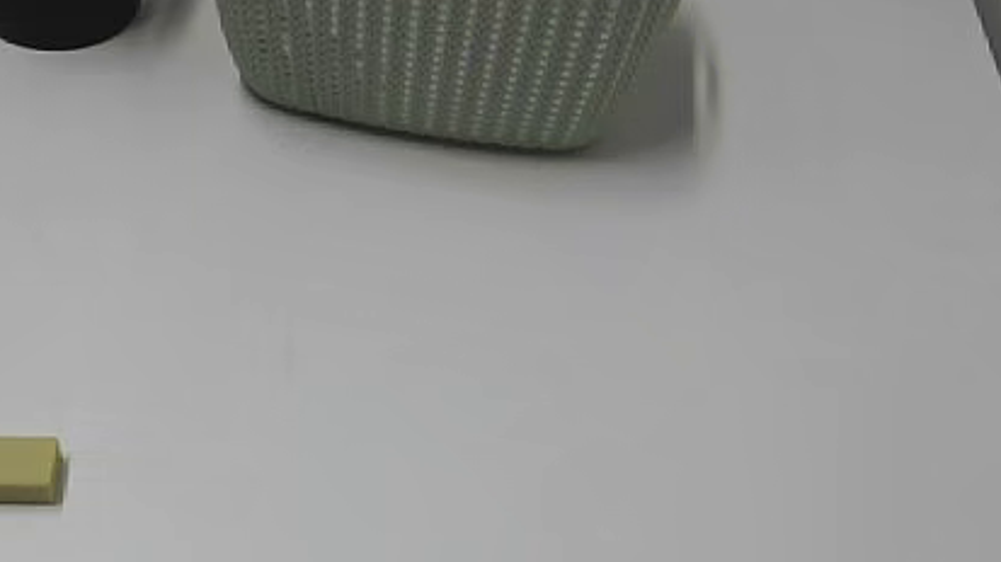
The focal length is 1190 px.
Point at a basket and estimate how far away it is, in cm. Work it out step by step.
Pixel: (468, 30)
Edges: (226, 35), (655, 35)
Apparent span = 655 − 226 = 429 px
Actual span ≈ 17.5 cm
Depth = focal length × actual span / apparent span = 1190 × 17.5 / 429 = 48.5 cm
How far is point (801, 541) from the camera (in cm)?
40.3
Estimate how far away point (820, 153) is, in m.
0.531
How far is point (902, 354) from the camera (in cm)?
45.9
